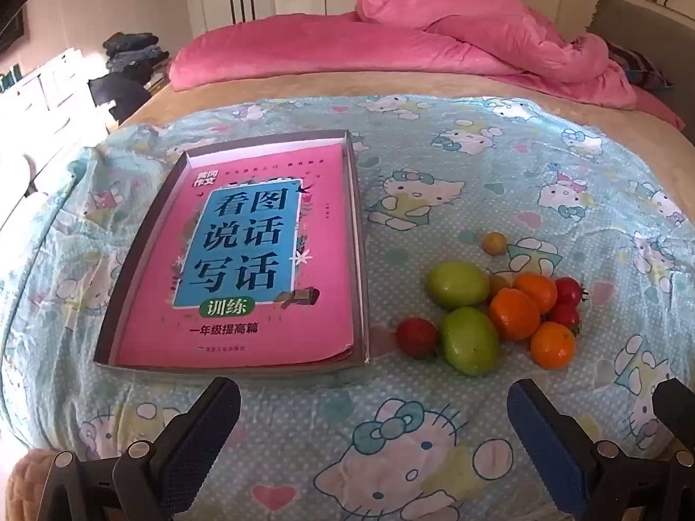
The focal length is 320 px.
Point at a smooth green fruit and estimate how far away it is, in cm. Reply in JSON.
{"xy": [470, 344], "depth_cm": 21.5}
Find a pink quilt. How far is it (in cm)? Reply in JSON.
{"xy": [467, 24], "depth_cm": 59.2}
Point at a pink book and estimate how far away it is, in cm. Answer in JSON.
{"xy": [243, 264], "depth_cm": 26.9}
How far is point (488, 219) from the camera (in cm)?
32.7
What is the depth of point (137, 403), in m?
0.193
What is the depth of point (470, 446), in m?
0.193
